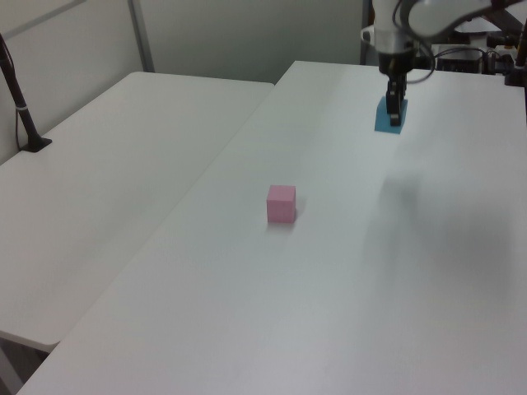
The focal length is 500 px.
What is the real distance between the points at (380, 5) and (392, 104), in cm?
20.8
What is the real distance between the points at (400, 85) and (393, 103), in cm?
4.6
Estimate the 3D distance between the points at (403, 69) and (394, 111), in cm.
9.3
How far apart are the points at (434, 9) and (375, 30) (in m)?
0.182
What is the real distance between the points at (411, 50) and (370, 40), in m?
0.090
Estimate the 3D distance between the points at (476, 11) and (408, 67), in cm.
22.2
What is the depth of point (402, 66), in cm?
105.7
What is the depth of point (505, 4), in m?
0.834
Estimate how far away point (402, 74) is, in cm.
106.8
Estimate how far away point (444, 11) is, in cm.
86.3
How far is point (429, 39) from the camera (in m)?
0.903
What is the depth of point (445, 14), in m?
0.865
